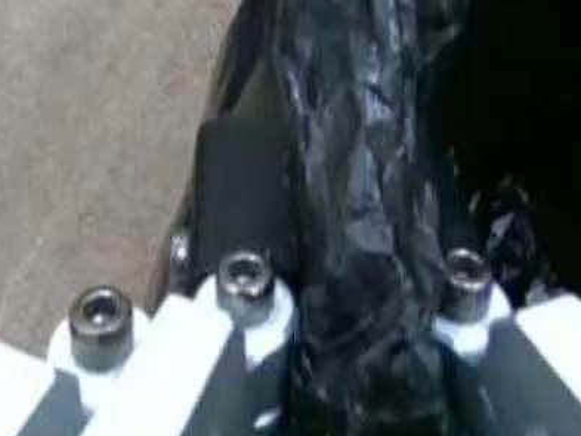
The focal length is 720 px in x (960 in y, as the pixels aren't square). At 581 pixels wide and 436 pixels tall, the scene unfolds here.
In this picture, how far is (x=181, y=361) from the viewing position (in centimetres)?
8.4

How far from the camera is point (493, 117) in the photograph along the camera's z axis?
255 mm

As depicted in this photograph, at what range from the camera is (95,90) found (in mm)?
458

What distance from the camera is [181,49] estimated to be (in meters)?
0.474

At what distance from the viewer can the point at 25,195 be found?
1.418ft

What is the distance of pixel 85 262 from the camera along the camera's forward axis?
0.425 metres

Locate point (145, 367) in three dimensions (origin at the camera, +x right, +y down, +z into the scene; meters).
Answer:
(-0.016, 0.013, 0.083)

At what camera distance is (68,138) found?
0.446m

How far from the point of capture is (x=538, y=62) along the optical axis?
0.796 ft

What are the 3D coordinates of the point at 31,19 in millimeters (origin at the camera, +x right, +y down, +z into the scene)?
(-174, -100, 469)

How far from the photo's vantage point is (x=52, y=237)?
1.400ft
